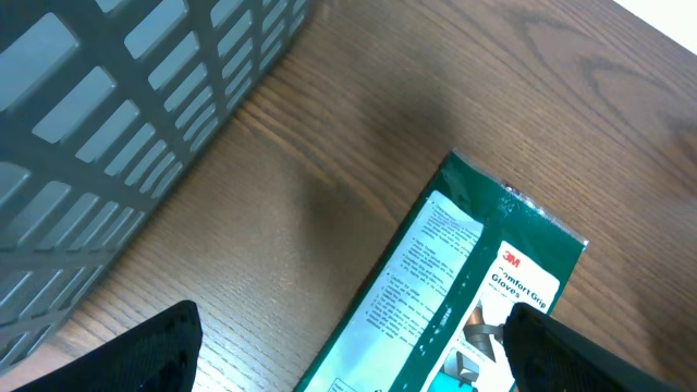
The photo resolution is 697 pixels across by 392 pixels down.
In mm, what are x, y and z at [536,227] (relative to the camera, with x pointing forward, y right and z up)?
(299, 157, -26)

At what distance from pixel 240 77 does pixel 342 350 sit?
191mm

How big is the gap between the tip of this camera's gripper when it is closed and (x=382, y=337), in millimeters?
171

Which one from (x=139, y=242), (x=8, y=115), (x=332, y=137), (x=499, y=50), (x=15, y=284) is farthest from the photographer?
(x=499, y=50)

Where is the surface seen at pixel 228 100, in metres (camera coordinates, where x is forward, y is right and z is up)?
(0.219, -0.076, 0.060)

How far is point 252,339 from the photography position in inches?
9.83

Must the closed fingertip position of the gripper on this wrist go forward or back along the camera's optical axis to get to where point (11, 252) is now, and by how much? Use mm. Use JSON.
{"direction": "forward", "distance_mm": 22}

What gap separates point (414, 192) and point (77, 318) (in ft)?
0.845

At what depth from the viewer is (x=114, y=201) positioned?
0.164 metres

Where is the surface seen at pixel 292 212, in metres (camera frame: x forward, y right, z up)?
(0.274, -0.045, -0.013)

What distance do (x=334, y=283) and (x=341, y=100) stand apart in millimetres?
151

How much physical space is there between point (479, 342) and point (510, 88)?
9.06 inches

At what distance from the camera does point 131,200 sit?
0.590ft

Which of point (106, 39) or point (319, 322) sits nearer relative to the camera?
point (106, 39)

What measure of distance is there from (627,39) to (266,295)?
0.447 metres

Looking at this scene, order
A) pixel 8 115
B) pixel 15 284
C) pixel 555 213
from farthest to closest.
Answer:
1. pixel 555 213
2. pixel 15 284
3. pixel 8 115

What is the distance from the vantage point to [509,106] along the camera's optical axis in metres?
0.330

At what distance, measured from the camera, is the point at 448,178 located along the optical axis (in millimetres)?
298

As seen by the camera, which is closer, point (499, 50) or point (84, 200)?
point (84, 200)

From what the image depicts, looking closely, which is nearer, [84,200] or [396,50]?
[84,200]

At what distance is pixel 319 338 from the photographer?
257 millimetres

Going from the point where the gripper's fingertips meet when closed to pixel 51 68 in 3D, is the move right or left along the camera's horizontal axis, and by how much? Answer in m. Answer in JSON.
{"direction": "left", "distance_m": 0.076}

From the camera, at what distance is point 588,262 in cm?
30.8

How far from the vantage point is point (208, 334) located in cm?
24.6

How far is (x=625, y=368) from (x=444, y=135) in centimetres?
26.6

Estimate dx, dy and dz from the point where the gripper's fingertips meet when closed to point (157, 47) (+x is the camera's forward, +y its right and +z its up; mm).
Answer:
(27, -66, 86)

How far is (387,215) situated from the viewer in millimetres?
286
